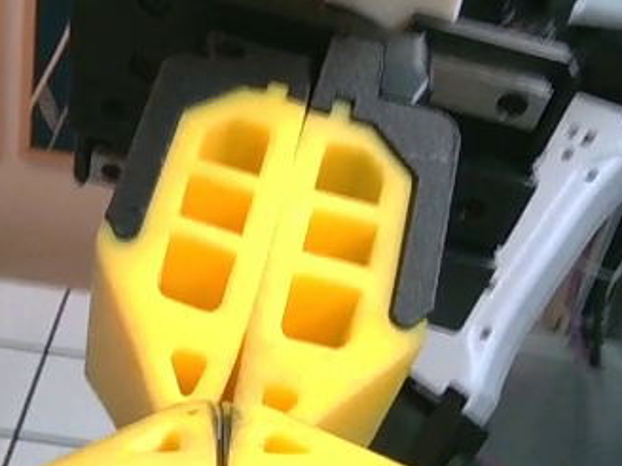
> Checking: how far is pixel (505, 133) from my camera right now in millimeters? Tell me briefly.
Approximately 161 mm.
> Which is closer: pixel (27, 457), pixel (621, 389)? Answer in a sentence.
It looks like pixel (27, 457) is nearer.
> How far does pixel (410, 429) lie from the point of view of this shot in millimeters? Tell me briefly.
Somewhere near 434 mm.
> Who's closer to the camera, pixel (586, 215) or pixel (260, 59)? Answer in a sentence.
It looks like pixel (260, 59) is nearer.
> What is the distance between the camera and pixel (539, 35) in millimeters? Tell me briefly.
Roughly 266 mm from the viewpoint.
> Now find how far pixel (410, 429) is from pixel (505, 133). Report lengths in millimeters. Answer in a sentence.
They're about 301 mm apart.
> Give the 3D distance separating pixel (539, 35) and pixel (621, 389). Report lengths in millimeters. Answer in a sentence.
I'd say 568 mm.
